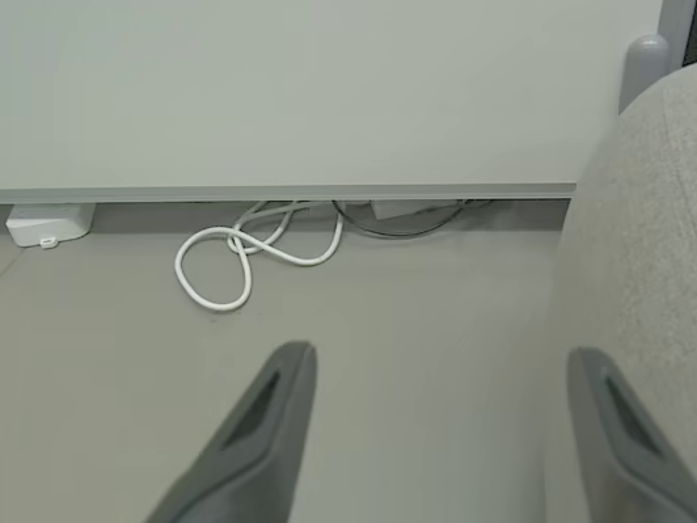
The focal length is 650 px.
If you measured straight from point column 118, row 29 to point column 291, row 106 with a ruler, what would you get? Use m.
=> Approx. 0.177 m
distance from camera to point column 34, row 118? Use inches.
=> Approx. 30.3 in
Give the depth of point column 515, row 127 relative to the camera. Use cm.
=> Approx. 67.4 cm
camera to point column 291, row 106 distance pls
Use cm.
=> Approx. 70.6 cm
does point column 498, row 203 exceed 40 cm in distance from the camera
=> Yes
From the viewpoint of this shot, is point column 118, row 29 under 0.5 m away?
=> No
